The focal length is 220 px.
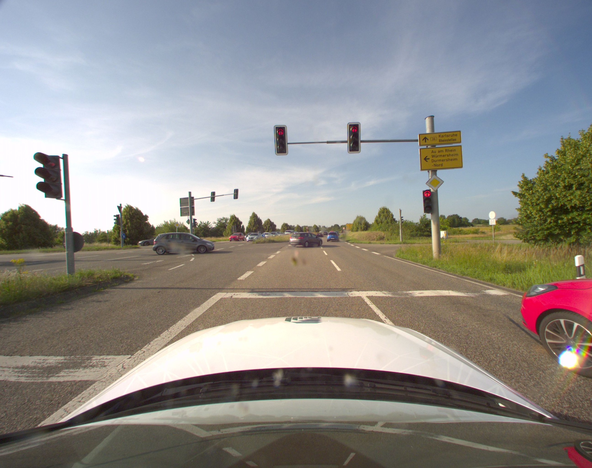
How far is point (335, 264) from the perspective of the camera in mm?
10123

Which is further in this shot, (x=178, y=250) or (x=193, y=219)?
(x=193, y=219)

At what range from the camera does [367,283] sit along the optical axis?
21.1 ft

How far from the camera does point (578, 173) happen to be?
457 inches

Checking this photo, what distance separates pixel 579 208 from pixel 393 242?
51.0 feet

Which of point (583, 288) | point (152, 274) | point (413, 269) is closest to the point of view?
point (583, 288)

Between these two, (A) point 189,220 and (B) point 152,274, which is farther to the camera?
(A) point 189,220

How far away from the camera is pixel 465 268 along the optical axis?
827 cm

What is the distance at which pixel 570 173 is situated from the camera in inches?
473

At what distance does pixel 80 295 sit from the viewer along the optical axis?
552 centimetres

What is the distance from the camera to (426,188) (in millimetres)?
11032

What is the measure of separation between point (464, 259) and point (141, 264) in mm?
15004

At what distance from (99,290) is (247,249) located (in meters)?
14.6

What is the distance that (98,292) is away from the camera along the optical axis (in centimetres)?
588

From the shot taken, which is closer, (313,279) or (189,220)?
(313,279)

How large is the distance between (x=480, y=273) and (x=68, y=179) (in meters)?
12.8

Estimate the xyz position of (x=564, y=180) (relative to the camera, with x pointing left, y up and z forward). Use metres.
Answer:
(-14.33, 2.79, 11.99)

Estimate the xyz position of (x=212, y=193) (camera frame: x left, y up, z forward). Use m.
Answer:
(12.36, 5.47, 31.40)

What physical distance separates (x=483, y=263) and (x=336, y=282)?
18.4 ft

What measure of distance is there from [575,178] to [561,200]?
4.10ft

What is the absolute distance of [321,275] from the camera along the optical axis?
7726 millimetres

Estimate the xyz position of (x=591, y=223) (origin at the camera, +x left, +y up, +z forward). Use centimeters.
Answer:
(-1481, 47, 1127)

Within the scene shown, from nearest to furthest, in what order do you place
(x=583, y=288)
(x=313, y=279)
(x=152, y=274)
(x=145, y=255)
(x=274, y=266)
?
(x=583, y=288) < (x=313, y=279) < (x=152, y=274) < (x=274, y=266) < (x=145, y=255)
